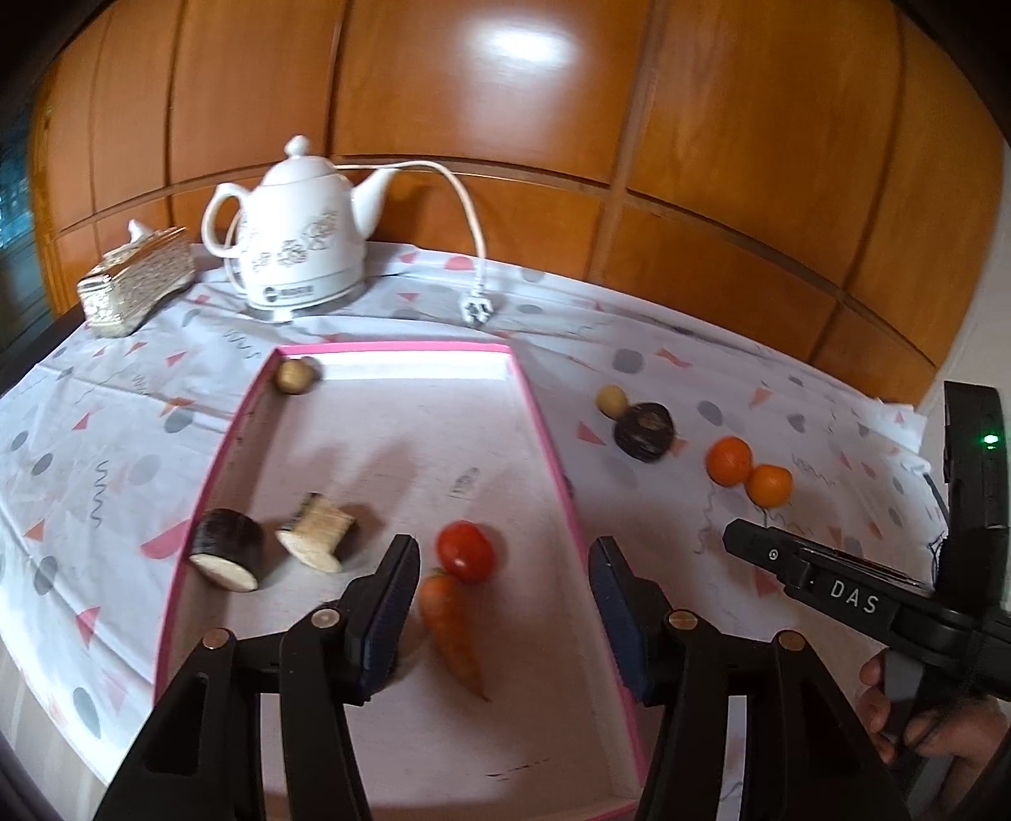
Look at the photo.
Horizontal move in the image needed to bring the carrot to the small brown fruit at (296, 376): left.
Which way the white kettle moves to reach the pink-rimmed tray at (495, 442), left or right in the image: right.
Vertical direction in the photo, the small brown fruit at (296, 376) to the carrot: down.
In the image, the red tomato at (466, 551) is, relative to the small brown fruit at (296, 376), on the right.
Pushing the red tomato at (466, 551) to the pink-rimmed tray at (495, 442) moves it, in depth from the camera, farther
The carrot is the target; the vertical direction the pink-rimmed tray at (495, 442) needs to travel in the image is down.
